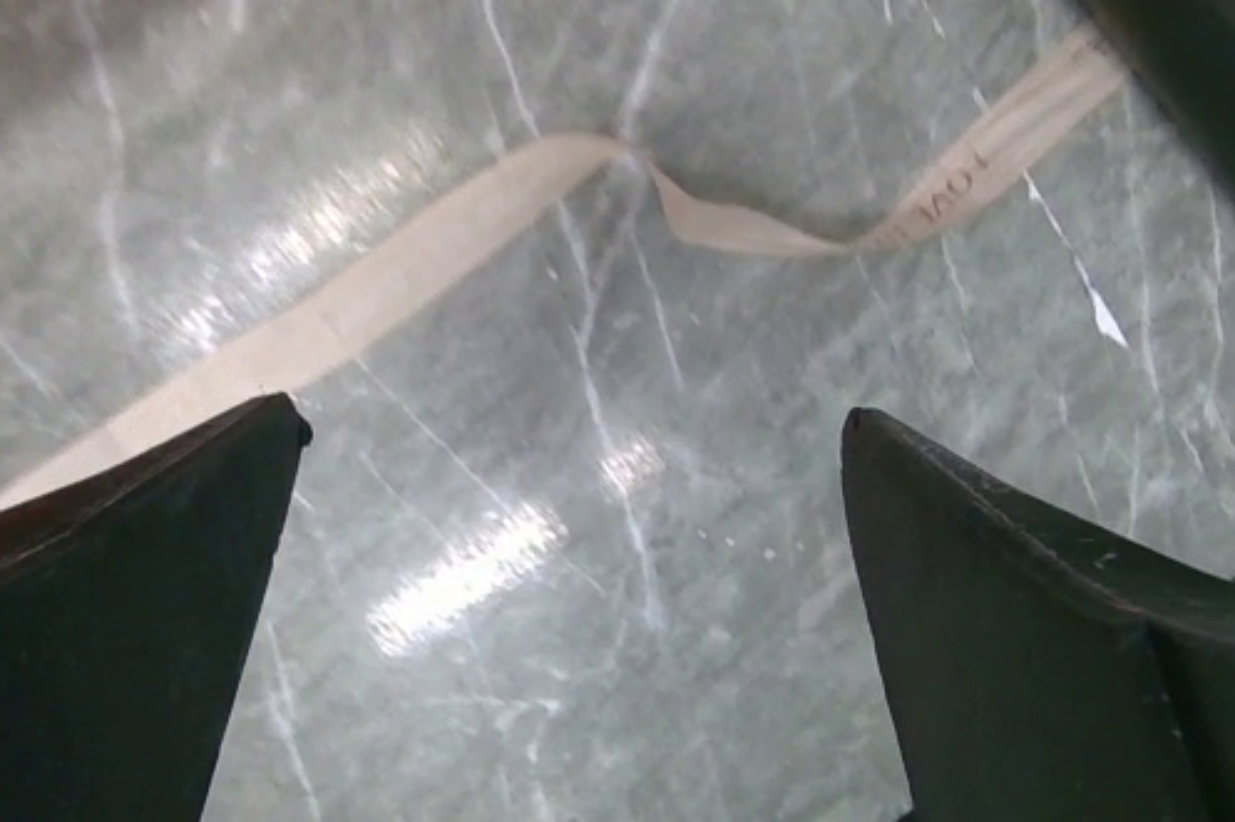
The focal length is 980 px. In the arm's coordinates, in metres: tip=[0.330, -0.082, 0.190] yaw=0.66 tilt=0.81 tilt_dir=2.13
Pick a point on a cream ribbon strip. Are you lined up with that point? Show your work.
Cream ribbon strip: pixel (289, 353)
Going straight down, the gripper lands at: (531, 324)
Offset right in the image ≈ -0.080 m
Offset up in the image ≈ -0.010 m
Image right, in the arm's axes = (cos(yaw), sin(yaw)) = (cos(0.66), sin(0.66)) = (0.790, 0.613)
Image up, in the arm's axes = (-sin(yaw), cos(yaw)) = (-0.613, 0.790)
Move = offset right · image right + offset up · image up = -0.080 · (0.790, 0.613) + (-0.010) · (-0.613, 0.790) = (-0.057, -0.057) m
New position = tip + move = (0.330, -0.082) + (-0.057, -0.057) = (0.273, -0.139) m
Distance to move = √((-0.057)² + (-0.057)²) = 0.081 m
Lined up (within 0.02 m)? 0.081 ≥ 0.02, so no
